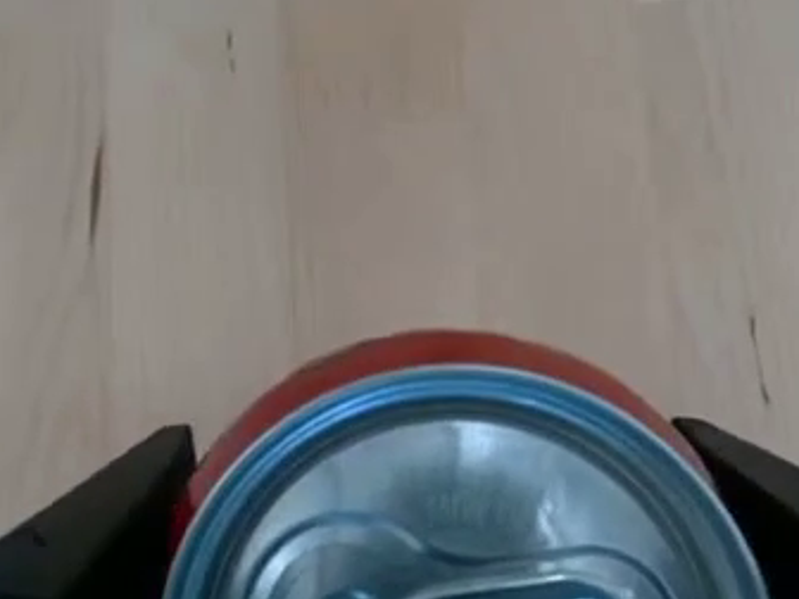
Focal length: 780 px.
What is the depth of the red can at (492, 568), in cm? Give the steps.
Physical size: about 5.7 cm
Opposite edges: (172, 568), (755, 568)
Size in pixels = 755 - 172 = 583 px
Distance = focal length * physical size / size in pixels = 780 * 5.7 / 583 = 7.6 cm
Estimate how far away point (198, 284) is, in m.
0.196
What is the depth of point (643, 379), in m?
0.187
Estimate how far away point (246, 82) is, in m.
0.203
